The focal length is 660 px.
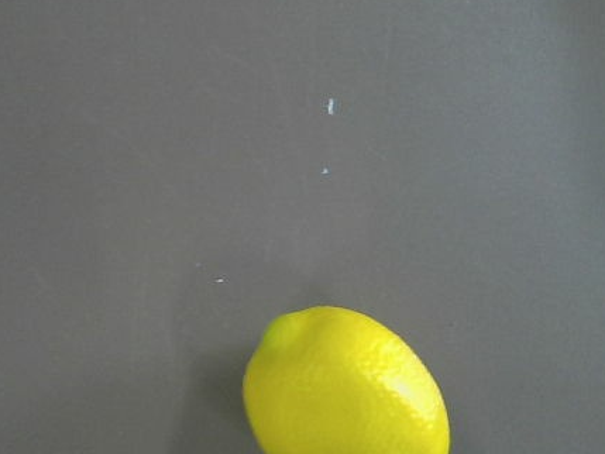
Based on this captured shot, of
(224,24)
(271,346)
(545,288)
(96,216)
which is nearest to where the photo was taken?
(271,346)

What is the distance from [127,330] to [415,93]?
16.9 cm

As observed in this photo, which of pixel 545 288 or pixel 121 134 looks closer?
pixel 121 134

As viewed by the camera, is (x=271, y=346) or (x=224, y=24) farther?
(x=224, y=24)

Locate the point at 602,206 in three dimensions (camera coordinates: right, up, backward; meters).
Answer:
(0.145, 0.010, -0.328)

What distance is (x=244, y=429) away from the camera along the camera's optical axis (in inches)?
10.95

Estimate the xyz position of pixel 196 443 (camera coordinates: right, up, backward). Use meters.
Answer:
(-0.045, -0.092, -0.273)

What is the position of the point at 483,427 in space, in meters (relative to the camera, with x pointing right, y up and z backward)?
(0.083, -0.092, -0.303)

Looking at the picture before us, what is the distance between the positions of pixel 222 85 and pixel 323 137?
0.05 meters

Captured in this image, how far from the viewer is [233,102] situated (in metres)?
0.29

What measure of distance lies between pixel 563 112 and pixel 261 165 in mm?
152

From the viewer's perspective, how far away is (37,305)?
10.40 inches

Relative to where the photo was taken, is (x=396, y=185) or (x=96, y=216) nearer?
(x=96, y=216)

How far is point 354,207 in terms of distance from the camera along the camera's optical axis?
300 mm

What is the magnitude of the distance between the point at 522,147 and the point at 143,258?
186mm

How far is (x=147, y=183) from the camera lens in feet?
0.92

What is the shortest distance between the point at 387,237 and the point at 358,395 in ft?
0.30

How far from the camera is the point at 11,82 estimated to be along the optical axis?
271 mm

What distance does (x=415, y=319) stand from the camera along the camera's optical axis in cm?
30.1

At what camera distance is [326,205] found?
0.30 meters

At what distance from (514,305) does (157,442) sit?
0.571ft

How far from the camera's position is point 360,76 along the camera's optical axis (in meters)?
0.31

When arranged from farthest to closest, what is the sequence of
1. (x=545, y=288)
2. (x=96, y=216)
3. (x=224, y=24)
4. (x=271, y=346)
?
(x=545, y=288) > (x=224, y=24) > (x=96, y=216) > (x=271, y=346)
